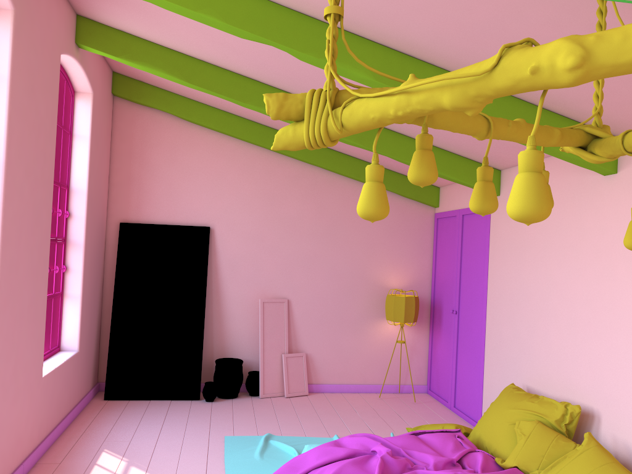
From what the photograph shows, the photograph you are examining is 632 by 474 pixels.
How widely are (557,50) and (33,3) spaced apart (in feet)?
14.0

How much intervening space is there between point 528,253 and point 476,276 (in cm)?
115

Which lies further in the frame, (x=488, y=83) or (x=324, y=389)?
(x=324, y=389)

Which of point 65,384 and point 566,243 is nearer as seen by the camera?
point 566,243

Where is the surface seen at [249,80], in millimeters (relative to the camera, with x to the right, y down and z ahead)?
(-683, -1660, 5581)

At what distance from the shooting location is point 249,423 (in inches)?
239

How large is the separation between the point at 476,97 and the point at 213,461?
176 inches

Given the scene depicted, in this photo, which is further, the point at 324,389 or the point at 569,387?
the point at 324,389

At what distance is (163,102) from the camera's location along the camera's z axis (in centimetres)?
713

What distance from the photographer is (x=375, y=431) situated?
19.7 feet

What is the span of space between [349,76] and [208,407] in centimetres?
440

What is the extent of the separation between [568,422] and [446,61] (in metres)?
2.94

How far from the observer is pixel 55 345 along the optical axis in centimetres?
592

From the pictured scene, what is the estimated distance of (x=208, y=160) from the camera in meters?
7.34

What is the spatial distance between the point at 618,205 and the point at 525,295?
4.85 ft

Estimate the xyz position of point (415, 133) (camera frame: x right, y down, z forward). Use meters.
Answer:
(1.03, -1.14, 5.67)

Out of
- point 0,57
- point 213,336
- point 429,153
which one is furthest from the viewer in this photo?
point 213,336

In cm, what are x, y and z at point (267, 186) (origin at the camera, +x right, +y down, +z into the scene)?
(-66, -78, 747)

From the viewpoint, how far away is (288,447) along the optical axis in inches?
207

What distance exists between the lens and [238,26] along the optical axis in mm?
3755

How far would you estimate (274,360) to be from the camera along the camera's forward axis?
23.9 ft

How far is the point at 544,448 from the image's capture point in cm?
410

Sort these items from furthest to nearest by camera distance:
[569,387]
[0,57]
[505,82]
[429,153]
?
[569,387]
[0,57]
[429,153]
[505,82]
